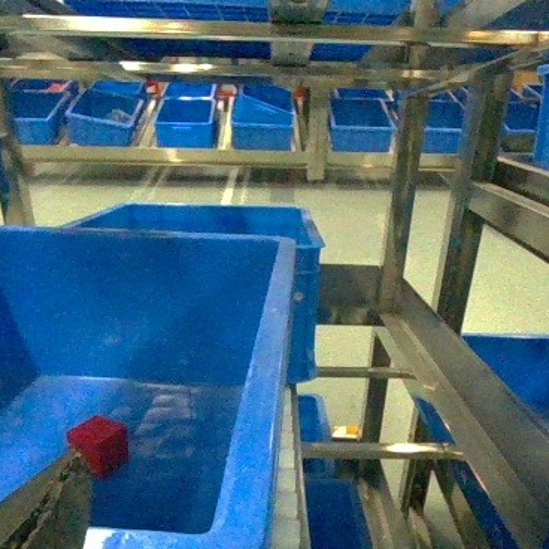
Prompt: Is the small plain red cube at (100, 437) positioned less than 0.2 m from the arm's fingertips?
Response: No.

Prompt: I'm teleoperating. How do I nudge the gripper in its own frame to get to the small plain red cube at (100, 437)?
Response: 0.165 m left, 0.246 m down, 0.306 m forward.

